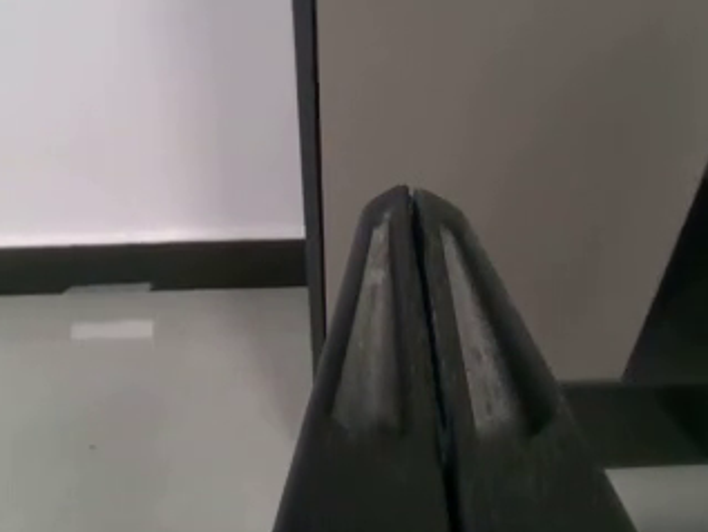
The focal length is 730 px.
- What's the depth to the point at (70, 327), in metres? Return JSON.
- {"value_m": 0.631}
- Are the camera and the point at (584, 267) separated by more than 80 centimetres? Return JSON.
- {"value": false}
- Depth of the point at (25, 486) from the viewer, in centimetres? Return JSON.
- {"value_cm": 52.7}
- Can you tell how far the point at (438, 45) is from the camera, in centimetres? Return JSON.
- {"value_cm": 29.2}
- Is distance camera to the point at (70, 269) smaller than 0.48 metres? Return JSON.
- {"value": false}
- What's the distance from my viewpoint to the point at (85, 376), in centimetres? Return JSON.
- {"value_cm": 59.5}
